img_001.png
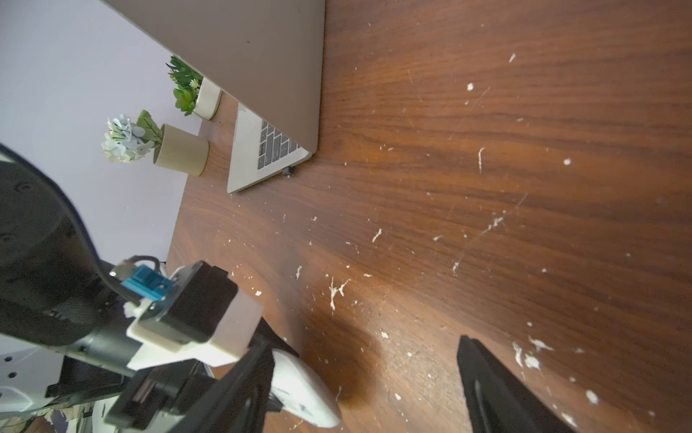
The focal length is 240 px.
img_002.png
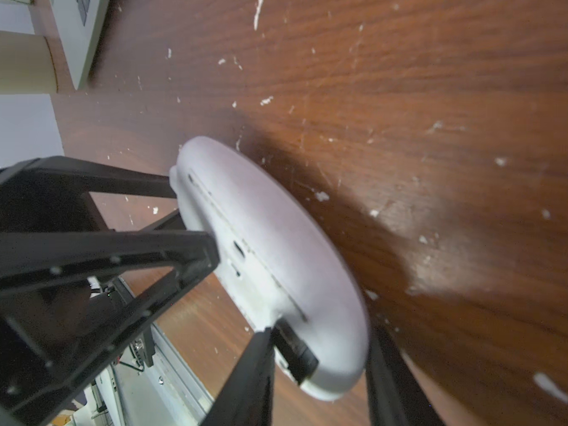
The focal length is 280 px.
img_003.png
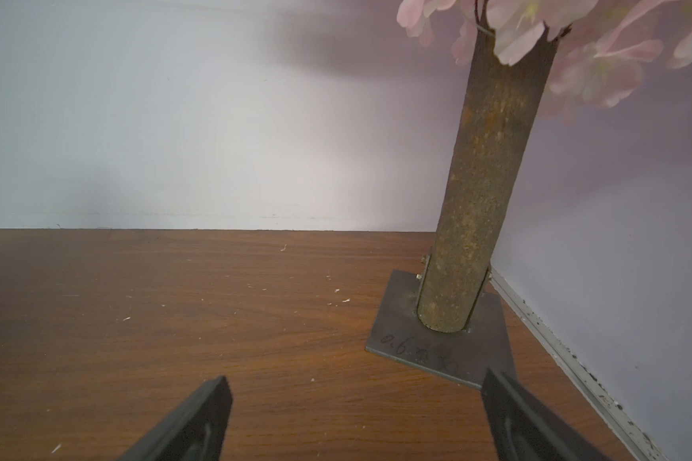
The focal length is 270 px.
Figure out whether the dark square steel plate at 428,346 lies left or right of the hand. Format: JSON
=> {"answer": "right"}
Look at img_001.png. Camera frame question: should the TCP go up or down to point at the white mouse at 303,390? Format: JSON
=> {"answer": "down"}
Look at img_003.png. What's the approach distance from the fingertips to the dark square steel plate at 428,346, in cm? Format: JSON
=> {"answer_cm": 15.0}
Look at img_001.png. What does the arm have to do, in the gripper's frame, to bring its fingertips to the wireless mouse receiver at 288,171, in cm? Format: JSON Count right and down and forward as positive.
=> {"right_cm": -8.5, "down_cm": -0.4, "forward_cm": 22.3}
